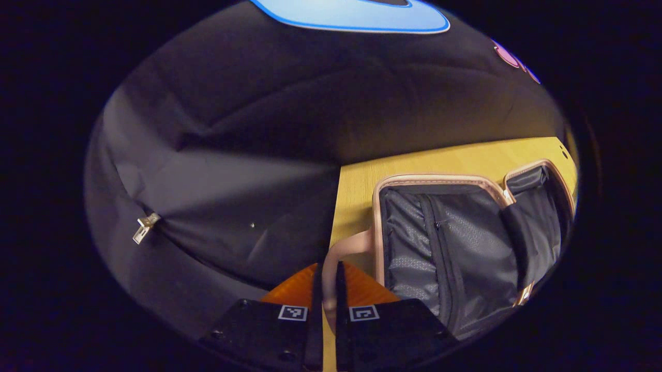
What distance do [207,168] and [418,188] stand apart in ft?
1.368

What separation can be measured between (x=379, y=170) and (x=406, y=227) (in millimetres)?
239

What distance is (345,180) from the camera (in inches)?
16.92

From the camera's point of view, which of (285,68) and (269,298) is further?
(285,68)

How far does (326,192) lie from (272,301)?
391 mm

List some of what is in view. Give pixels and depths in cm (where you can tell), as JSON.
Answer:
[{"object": "pink handle", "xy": [344, 253]}, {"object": "wooden table", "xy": [357, 181], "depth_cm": 41.4}]

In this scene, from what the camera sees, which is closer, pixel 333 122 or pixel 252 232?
pixel 333 122

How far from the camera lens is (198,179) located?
287 millimetres

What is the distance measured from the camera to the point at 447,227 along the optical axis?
0.188 meters

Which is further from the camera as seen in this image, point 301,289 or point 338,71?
point 338,71

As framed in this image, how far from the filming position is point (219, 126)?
264mm

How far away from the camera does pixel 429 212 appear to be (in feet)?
0.675

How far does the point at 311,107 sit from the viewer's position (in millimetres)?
256

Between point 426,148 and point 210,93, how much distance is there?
499 mm

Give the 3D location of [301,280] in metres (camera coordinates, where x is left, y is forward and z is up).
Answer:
(0.021, 0.102, -0.076)

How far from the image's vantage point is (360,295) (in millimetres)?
83

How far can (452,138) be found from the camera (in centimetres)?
31.2

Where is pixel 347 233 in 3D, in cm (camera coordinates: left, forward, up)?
(-3.7, 33.2, -10.5)
